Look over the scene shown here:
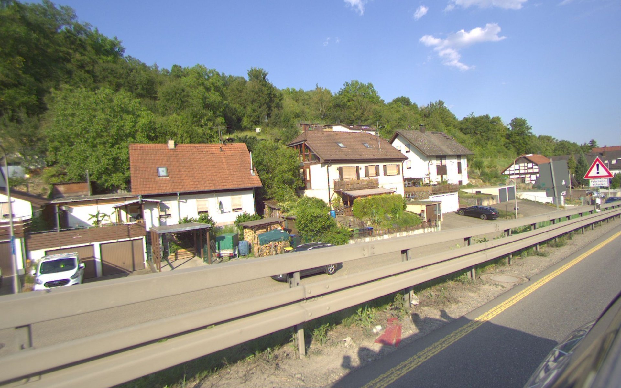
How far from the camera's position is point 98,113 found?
3232cm

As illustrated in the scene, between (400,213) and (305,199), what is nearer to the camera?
(305,199)

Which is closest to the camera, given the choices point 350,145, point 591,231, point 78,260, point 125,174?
point 591,231

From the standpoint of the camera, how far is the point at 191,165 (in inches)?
1136

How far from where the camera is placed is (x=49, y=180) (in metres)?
29.7

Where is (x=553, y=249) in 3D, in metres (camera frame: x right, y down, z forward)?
(6.68, 1.54, 8.67)

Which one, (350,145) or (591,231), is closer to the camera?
(591,231)

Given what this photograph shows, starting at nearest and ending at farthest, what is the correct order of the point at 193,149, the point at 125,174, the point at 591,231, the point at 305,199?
the point at 591,231, the point at 305,199, the point at 193,149, the point at 125,174

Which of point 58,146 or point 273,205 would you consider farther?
point 58,146

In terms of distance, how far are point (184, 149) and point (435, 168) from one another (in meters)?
40.6

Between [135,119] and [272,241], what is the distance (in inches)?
907

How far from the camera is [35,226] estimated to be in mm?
21796

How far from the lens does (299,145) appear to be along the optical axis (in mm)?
35591

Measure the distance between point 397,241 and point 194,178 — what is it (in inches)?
727

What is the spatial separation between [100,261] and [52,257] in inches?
176

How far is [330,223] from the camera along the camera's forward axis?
78.8 ft

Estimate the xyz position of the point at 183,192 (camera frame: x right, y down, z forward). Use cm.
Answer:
(-1043, 20, 2719)

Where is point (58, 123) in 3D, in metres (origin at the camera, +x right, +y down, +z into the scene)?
(-25.56, -6.65, 33.15)

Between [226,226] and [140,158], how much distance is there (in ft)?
32.0

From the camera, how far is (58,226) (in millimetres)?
21296

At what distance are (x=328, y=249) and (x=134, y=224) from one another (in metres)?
14.4

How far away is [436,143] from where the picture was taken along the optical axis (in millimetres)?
56101

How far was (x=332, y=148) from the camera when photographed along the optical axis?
115 ft
